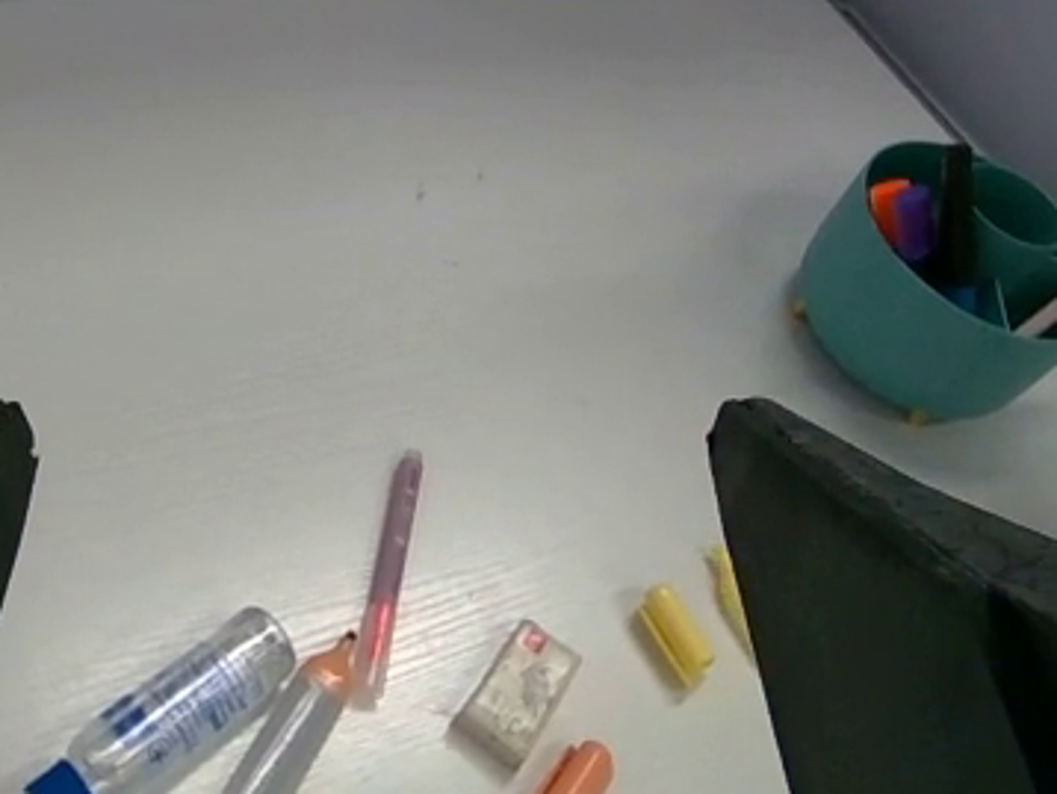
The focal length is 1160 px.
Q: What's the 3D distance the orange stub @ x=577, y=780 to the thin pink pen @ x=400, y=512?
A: 13.6 cm.
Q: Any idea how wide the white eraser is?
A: 3.0 cm.
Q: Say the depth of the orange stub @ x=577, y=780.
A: 45.3 cm.
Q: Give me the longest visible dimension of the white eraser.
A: 5.3 cm.
